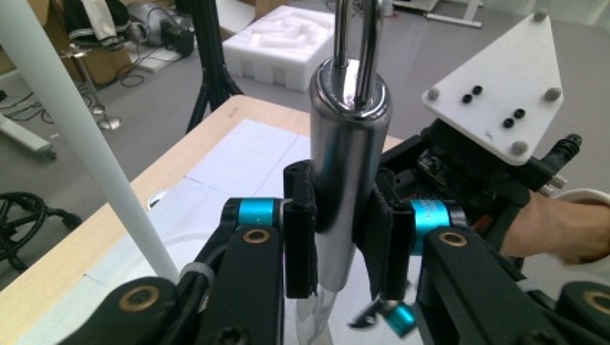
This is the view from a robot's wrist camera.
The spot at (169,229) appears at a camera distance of 46.4 cm.
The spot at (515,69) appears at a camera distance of 14.8 cm.
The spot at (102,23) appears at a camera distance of 168.3 cm.
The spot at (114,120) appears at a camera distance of 166.5 cm.
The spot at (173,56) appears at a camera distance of 219.0 cm.
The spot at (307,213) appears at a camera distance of 7.9 cm.
